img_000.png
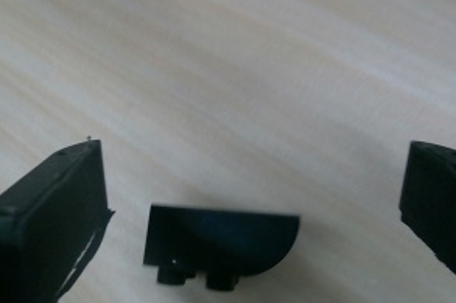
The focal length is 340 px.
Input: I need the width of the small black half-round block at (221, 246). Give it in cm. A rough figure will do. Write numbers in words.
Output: Three centimetres
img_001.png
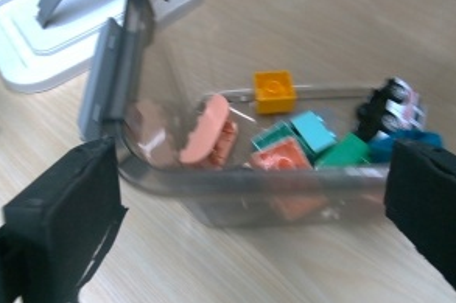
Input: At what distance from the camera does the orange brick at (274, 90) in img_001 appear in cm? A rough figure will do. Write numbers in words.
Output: Twenty-nine centimetres
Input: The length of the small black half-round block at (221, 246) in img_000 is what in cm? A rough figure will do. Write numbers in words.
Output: Four centimetres
